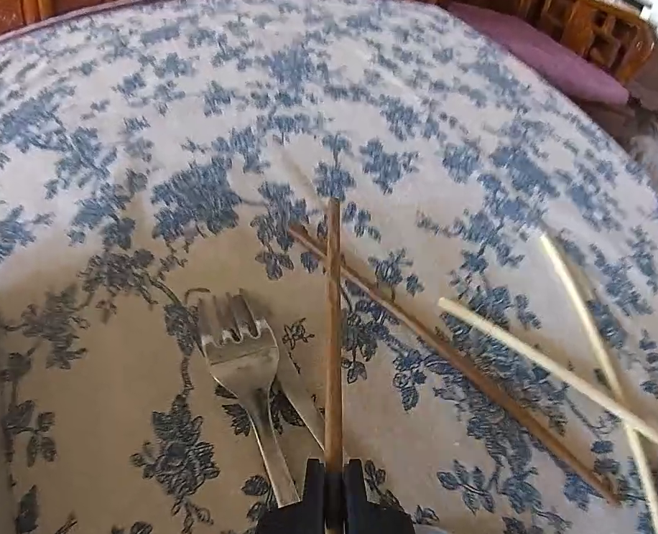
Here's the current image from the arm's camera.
The estimated depth of pixel <24, 158> from the camera is 0.250 meters.
The camera sees pixel <124, 316> at a depth of 0.178 meters.
A string stretched from pixel <75, 316> to pixel <24, 158> would measure 0.160 meters.
Pixel <107, 140> is at a depth of 0.266 meters.
Of pixel <217, 59> and pixel <477, 152>, the camera is farther from pixel <217, 59>.
Comparing pixel <75, 316> and pixel <39, 486>, the smaller distance from the camera belongs to pixel <39, 486>.
Taking depth into account, pixel <107, 140> and pixel <477, 152> are 0.258 meters apart.
